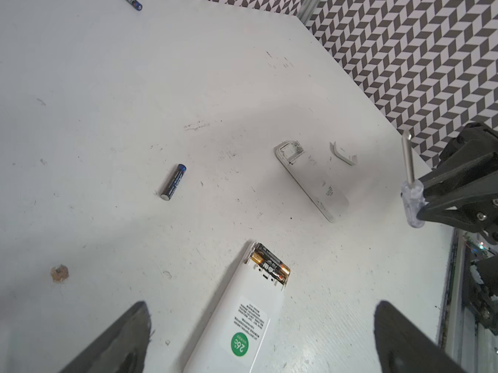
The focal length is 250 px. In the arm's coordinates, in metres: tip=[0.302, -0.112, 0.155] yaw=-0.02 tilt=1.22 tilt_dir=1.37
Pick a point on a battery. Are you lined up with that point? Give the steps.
Battery: at (170, 188)
Spot straight below the gripper: (174, 360)
Error right in the image ≈ -0.034 m
Error up in the image ≈ 0.133 m
Image right, in the arm's axes = (cos(yaw), sin(yaw)) = (cos(-0.02), sin(-0.02)) = (1.000, -0.020)
Image up, in the arm's axes = (-sin(yaw), cos(yaw)) = (0.020, 1.000)
Move = error right × image right + error up × image up = -0.034 × (1.000, -0.020) + 0.133 × (0.020, 1.000) = (-0.031, 0.134) m
Target = tip + move = (0.302, -0.112) + (-0.031, 0.134) = (0.271, 0.022) m
Length of the move = √((-0.031)² + 0.134²) = 0.138 m
Lined up (within 0.02 m)? 0.138 ≥ 0.02, so no
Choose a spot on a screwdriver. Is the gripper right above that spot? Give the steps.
Screwdriver: at (412, 186)
Spot straight below the gripper: (174, 360)
Error right in the image ≈ 0.151 m
Error up in the image ≈ 0.110 m
Image right, in the arm's axes = (cos(yaw), sin(yaw)) = (cos(-0.02), sin(-0.02)) = (1.000, -0.020)
Image up, in the arm's axes = (-sin(yaw), cos(yaw)) = (0.020, 1.000)
Move = error right × image right + error up × image up = 0.151 × (1.000, -0.020) + 0.110 × (0.020, 1.000) = (0.153, 0.107) m
Target = tip + move = (0.302, -0.112) + (0.153, 0.107) = (0.455, -0.005) m
Length of the move = √(0.153² + 0.107²) = 0.187 m
Lined up (within 0.02 m)? 0.187 ≥ 0.02, so no
